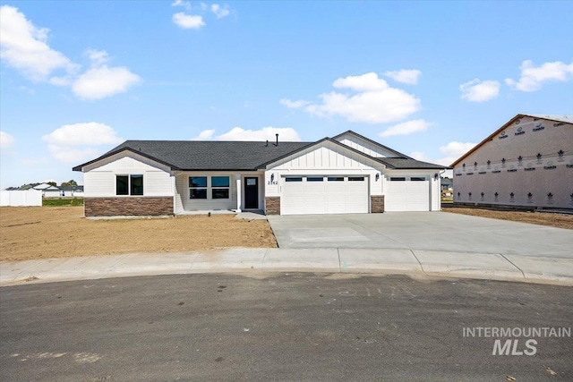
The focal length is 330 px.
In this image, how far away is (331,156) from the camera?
21312mm

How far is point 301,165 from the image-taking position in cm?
2109

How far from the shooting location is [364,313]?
17.4ft

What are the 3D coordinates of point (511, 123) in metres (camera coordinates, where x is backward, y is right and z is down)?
(-30.03, 20.36, -6.07)

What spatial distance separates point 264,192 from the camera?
70.7 feet

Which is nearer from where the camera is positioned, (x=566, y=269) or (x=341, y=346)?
(x=341, y=346)

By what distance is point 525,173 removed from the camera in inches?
1116

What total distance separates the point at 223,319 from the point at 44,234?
12790 mm

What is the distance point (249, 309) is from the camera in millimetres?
5512

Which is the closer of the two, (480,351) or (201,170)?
(480,351)

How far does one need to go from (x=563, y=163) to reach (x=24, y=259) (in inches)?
1282

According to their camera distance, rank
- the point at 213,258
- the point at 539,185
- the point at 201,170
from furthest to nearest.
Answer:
the point at 539,185
the point at 201,170
the point at 213,258

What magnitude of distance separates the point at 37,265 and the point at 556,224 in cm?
2136

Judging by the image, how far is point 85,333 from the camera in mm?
4730

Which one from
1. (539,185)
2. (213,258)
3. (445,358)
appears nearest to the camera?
(445,358)

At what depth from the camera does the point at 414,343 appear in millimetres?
4301

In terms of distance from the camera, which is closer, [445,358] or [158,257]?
[445,358]

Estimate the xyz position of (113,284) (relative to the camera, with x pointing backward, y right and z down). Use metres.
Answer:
(-7.09, -3.70, 2.01)

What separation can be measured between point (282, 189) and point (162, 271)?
527 inches

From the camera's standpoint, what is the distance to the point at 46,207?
120 feet

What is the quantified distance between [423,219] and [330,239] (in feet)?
28.3

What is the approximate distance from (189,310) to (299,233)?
318 inches

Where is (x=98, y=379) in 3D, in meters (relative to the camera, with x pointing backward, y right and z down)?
(-3.56, -2.01, 2.03)
